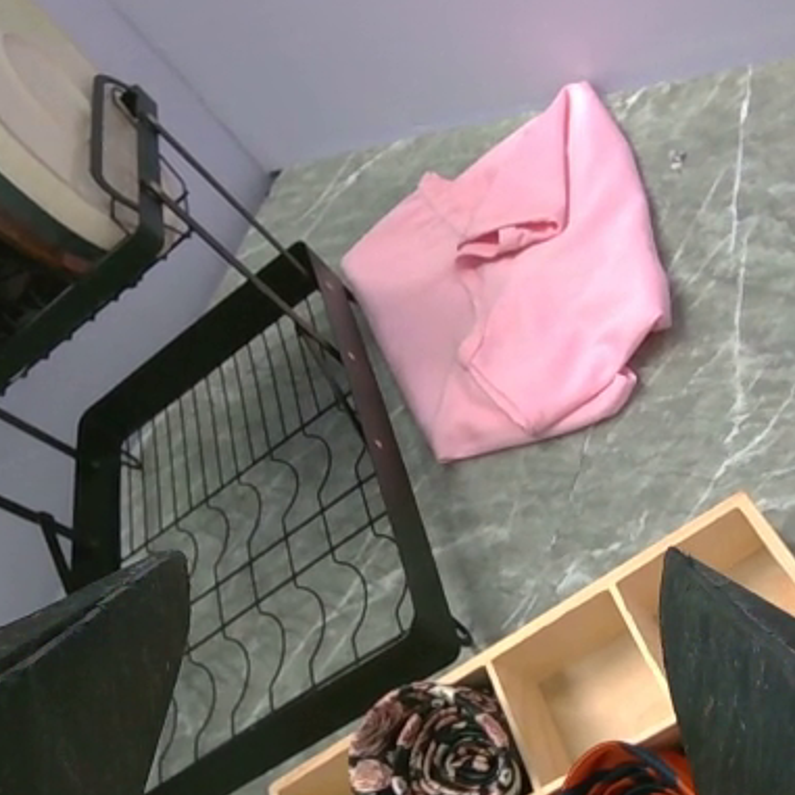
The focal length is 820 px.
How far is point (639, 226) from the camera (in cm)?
56.5
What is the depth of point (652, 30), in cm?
61.8
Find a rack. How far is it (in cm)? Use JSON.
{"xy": [245, 453], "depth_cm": 68.6}
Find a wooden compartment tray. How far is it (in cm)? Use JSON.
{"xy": [579, 683], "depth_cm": 44.8}
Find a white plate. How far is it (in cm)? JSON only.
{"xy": [3, 74], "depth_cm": 42.1}
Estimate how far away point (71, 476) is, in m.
0.716
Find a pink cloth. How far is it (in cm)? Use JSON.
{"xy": [512, 286], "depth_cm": 59.5}
